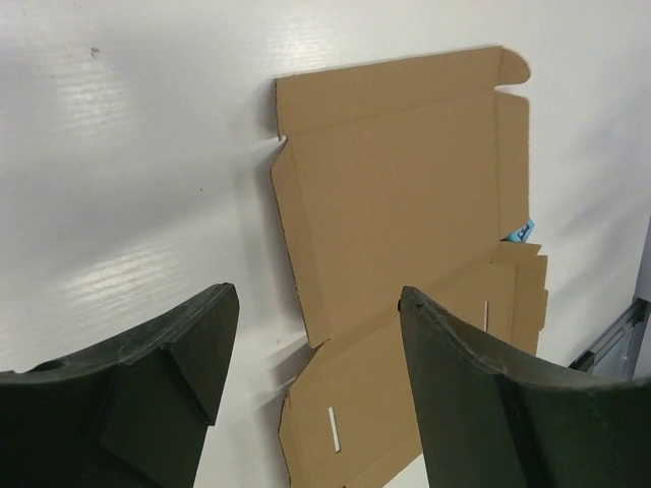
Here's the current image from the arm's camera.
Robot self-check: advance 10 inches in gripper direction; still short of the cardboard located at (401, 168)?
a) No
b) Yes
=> a) No
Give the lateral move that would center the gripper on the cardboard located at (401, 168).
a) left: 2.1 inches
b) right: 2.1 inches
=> b) right: 2.1 inches
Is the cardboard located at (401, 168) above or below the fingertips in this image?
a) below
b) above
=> b) above
